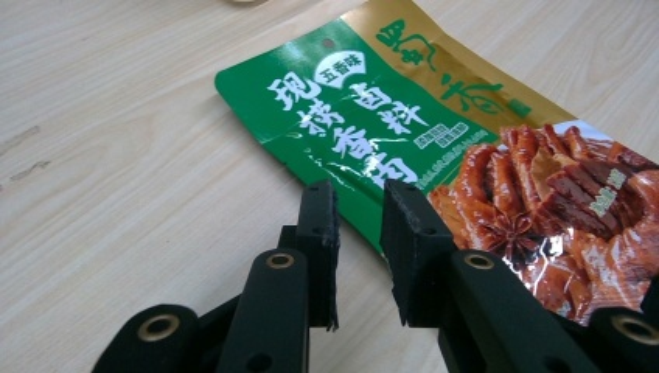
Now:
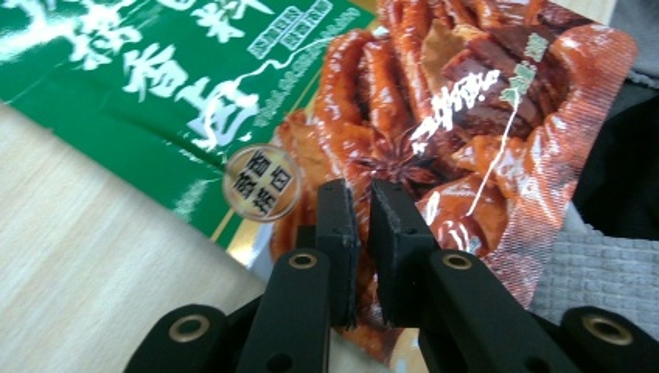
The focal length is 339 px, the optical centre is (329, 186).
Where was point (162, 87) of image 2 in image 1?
[356, 152]
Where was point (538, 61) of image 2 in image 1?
[618, 189]
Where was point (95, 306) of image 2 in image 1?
hidden
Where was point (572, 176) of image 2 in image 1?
[646, 277]
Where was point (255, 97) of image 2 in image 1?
[416, 171]
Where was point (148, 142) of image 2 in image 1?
[343, 184]
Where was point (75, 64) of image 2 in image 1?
[302, 129]
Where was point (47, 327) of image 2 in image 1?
hidden
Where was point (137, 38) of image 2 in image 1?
[341, 120]
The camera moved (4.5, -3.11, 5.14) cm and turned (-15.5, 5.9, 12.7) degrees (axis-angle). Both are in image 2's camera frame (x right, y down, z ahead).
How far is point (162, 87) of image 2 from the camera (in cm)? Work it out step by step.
In image 1: (356, 152)
Lens distortion: small
Without the rotation = (356, 152) rotated by (15.5, -5.9, -12.7) degrees = (302, 54)
Disparity in x = 302 − 162 = 140 px
Pixels from centre = 302 − 329 = -27 px
Depth = (focal length × move right − pixels from centre × move ahead) / disparity = (339 × 4.5 − (-27) × 5.14) / 140 = (1525.5 − (-138.78)) / 140 = 1664.28 / 140 = 11.9 cm
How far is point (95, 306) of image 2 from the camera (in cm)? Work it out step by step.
In image 1: hidden, so can't triangulate
Estimated depth ≈ 10.7 cm
